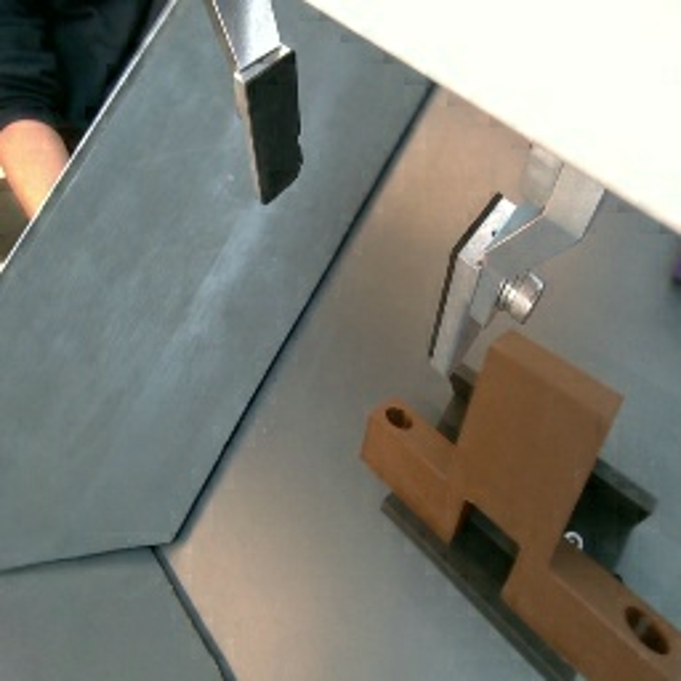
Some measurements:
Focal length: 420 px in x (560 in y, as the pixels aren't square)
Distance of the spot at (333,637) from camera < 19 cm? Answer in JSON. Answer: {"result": false}
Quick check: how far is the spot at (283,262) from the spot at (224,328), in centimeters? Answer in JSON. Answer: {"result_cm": 6.8}
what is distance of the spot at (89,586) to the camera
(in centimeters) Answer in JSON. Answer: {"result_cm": 33.4}
